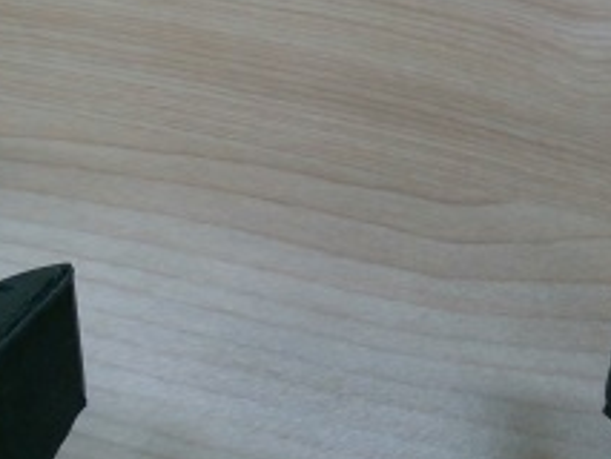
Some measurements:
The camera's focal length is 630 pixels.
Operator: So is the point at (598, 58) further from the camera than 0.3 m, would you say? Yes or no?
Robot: no
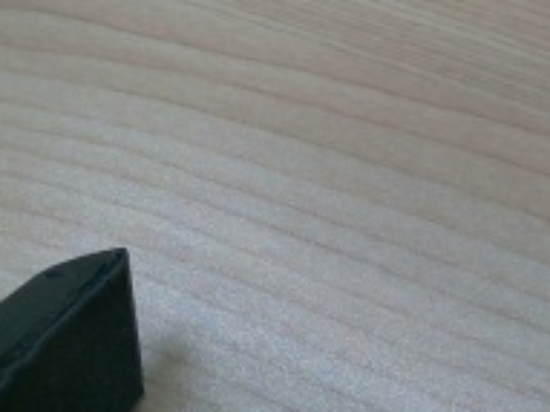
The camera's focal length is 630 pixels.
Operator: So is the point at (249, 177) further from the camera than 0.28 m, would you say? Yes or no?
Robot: no
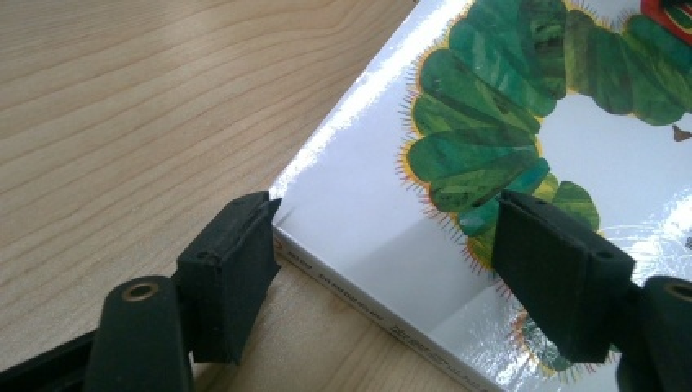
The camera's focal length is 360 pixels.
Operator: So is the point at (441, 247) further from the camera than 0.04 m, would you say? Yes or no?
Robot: yes
